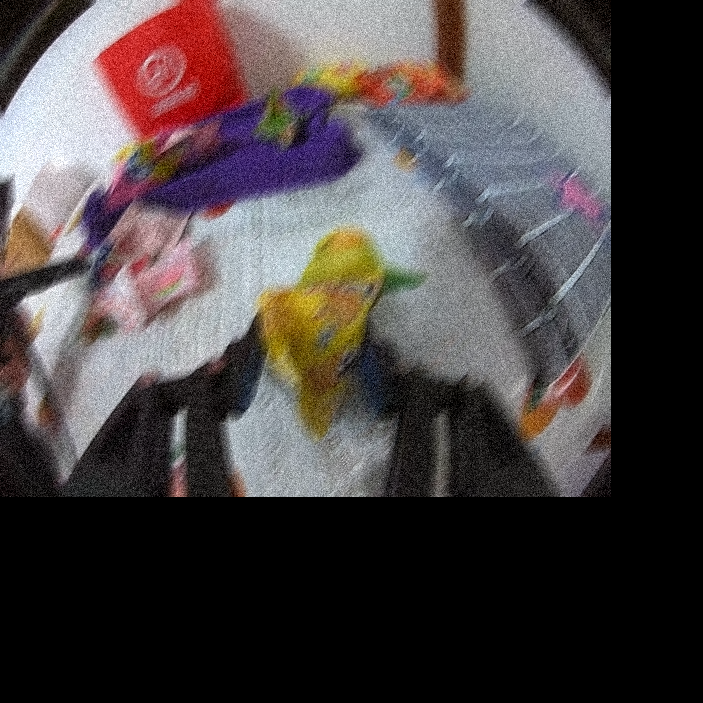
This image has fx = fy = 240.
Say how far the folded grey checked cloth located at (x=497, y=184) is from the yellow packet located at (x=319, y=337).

around 0.172 m

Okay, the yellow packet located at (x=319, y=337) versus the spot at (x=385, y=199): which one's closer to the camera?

the yellow packet located at (x=319, y=337)

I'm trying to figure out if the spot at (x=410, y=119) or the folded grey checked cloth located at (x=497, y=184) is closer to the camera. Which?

the folded grey checked cloth located at (x=497, y=184)

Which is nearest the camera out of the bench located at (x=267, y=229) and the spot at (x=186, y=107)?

the bench located at (x=267, y=229)

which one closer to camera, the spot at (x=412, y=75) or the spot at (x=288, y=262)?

the spot at (x=288, y=262)

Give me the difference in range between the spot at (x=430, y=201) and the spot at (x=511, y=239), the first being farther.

around 0.059 m

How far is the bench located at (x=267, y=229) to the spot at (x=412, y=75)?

around 0.357 m

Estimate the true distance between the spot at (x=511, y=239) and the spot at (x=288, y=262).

around 0.155 m

